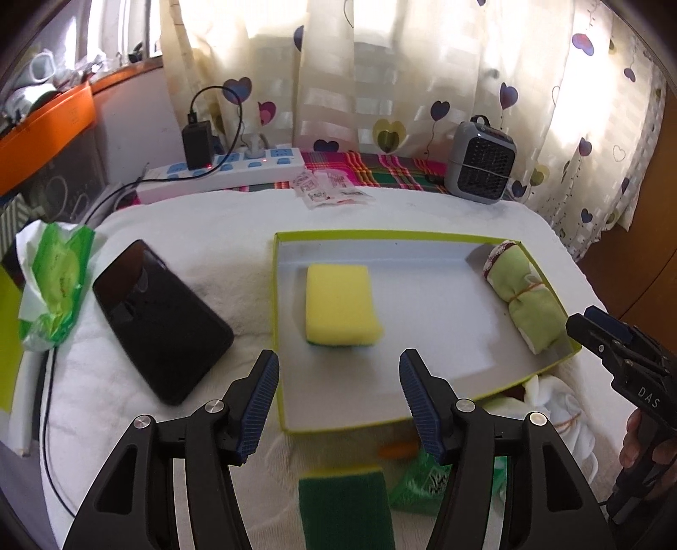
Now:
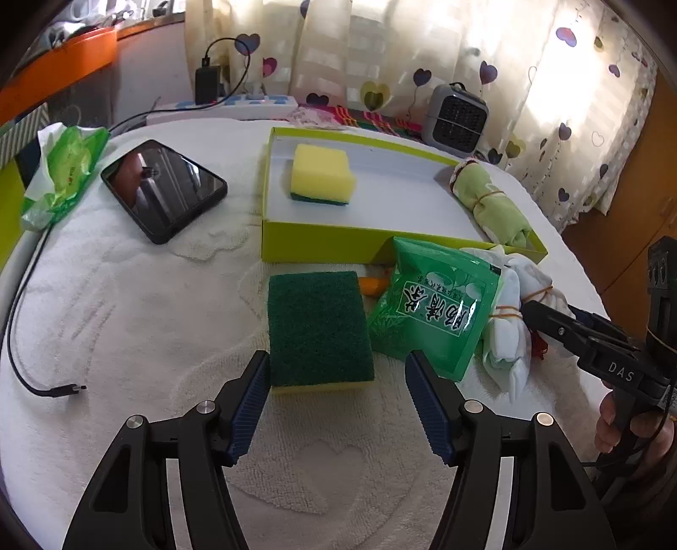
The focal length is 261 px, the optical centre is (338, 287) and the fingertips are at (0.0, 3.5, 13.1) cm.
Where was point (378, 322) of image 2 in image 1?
[403, 498]
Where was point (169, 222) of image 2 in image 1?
[178, 384]
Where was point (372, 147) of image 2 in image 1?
[398, 240]
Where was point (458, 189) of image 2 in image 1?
[493, 279]
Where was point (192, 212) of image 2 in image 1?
[200, 372]
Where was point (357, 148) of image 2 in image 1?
[380, 244]
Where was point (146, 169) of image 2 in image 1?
[139, 294]
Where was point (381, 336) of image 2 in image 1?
[405, 505]
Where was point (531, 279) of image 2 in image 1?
[561, 411]
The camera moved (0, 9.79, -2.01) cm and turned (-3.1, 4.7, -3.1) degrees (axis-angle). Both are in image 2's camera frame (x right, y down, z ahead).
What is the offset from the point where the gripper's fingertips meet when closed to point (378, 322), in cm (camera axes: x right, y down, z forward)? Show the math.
Same point in image 1: (403, 498)
Lens distortion: too large to triangulate
Estimated depth ≈ 14.0 cm
Right of the camera = (x - centre x) × depth / focal length = (378 - 338) × 14.0 / 261 = 2.1 cm
Down from the camera = (y - centre y) × depth / focal length = (322 - 287) × 14.0 / 261 = 1.9 cm
Offset = (right, down, depth) - fingertips = (2.1, 1.9, 14.0) - (0.0, 3.5, 13.1) = (2.1, -1.6, 0.9) cm
Between the fingers? maybe
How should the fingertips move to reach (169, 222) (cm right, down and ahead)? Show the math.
Same point in image 1: (178, 384)
Lens distortion: too large to triangulate
Estimated depth ≈ 15.4 cm
Right of the camera ≈ -12.0 cm
Down from the camera ≈ -4.6 cm
Offset = (right, down, depth) - fingertips = (-12.0, -4.6, 15.4) - (0.0, 3.5, 13.1) = (-12.0, -8.1, 2.3) cm
Between the fingers? no
